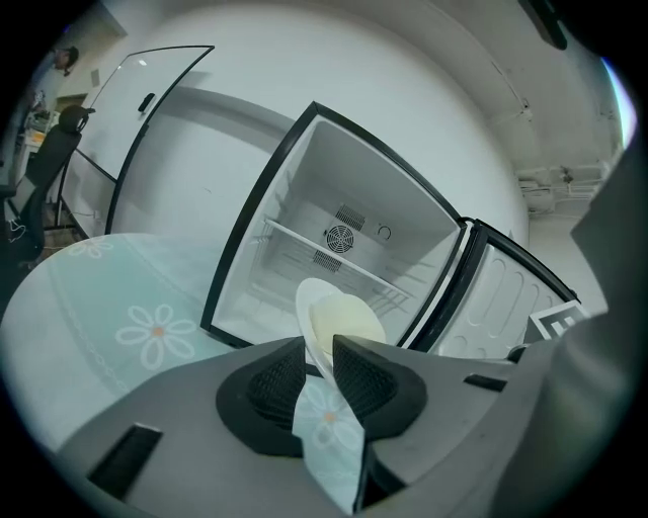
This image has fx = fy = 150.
<question>Tell me how far into the scene the spot at pixel (295, 164) sits, measured from the camera.</question>
<answer>~23.0 cm.</answer>
<question>Tell me which of the spot at pixel (252, 206) and the spot at pixel (196, 332) is more distant from the lens.</question>
<answer>The spot at pixel (196, 332).</answer>
<question>How far from the spot at pixel (196, 332) is the spot at pixel (261, 209)?</question>
<answer>~27.9 cm.</answer>
<question>Looking at this photo, what's the depth of the spot at pixel (223, 348)?</question>
<answer>~24.6 cm.</answer>
<question>How far is the spot at pixel (261, 209) from where the picture was taken?</question>
<answer>~21.1 cm.</answer>
<question>what is distance of the spot at pixel (235, 285) to the camera</question>
<answer>~26.2 cm.</answer>
<question>Report the depth value at the spot at pixel (450, 265).</question>
<answer>~28.0 cm.</answer>
<question>Taking depth into account, what's the distance between the spot at pixel (450, 265) and the spot at pixel (252, 206)?</question>
<answer>~39.9 cm.</answer>
